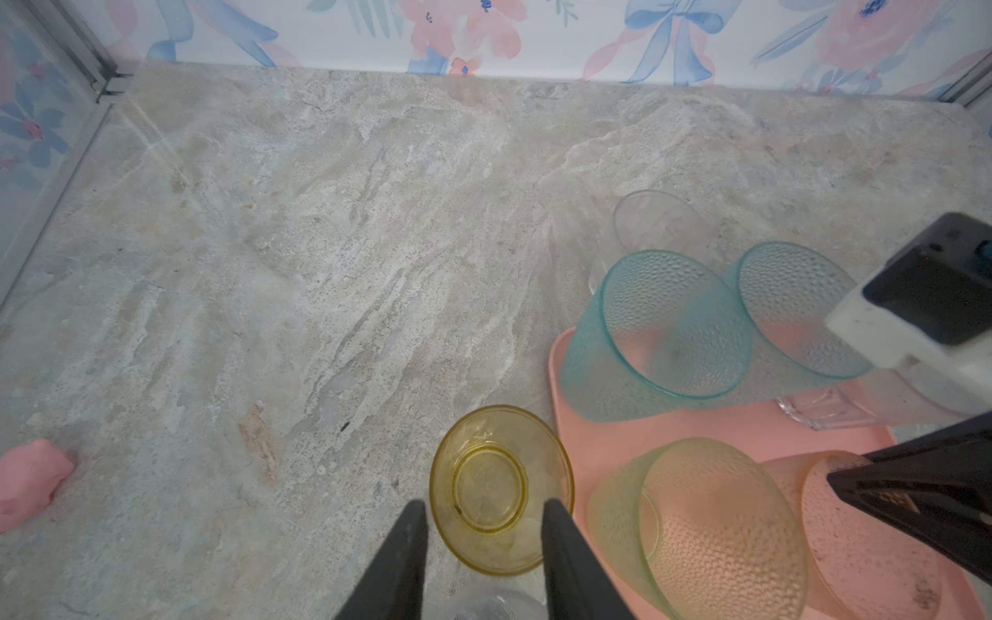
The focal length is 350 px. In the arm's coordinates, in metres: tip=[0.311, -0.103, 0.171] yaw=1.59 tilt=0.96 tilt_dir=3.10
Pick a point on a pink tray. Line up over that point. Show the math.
Pink tray: pixel (759, 429)
Going straight down, the gripper lands at: (465, 517)
Offset right in the image ≈ 0.233 m
Offset up in the image ≈ 0.057 m
Image right, in the arm's axes = (cos(yaw), sin(yaw)) = (cos(1.59), sin(1.59)) = (-0.019, 1.000)
Image up, in the arm's axes = (-sin(yaw), cos(yaw)) = (-1.000, -0.019)
Move = offset right × image right + offset up × image up = 0.233 × (-0.019, 1.000) + 0.057 × (-1.000, -0.019) = (-0.061, 0.232) m
New position = tip + move = (0.311, -0.103) + (-0.061, 0.232) = (0.250, 0.129) m
Distance to move = √((-0.061)² + 0.232²) = 0.240 m
Already lined up (within 0.02 m)? 0.240 ≥ 0.02, so no
